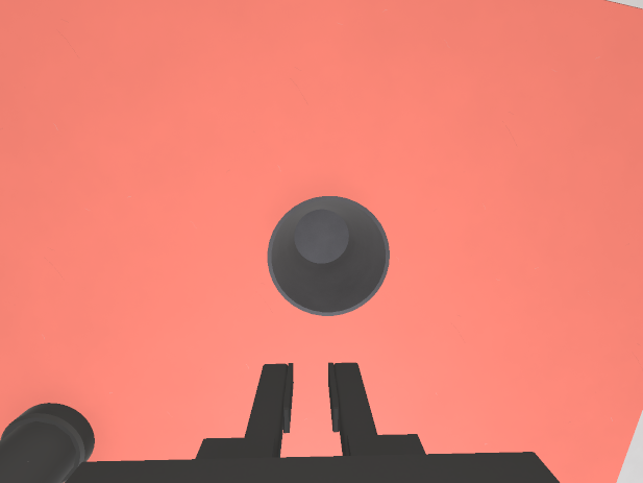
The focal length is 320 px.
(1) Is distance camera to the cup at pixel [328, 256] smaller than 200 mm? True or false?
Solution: False
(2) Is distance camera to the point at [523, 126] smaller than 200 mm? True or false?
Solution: False
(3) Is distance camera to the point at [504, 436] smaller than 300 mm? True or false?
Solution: False
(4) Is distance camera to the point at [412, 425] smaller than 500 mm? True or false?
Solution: True
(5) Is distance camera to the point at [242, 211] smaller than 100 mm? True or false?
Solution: False
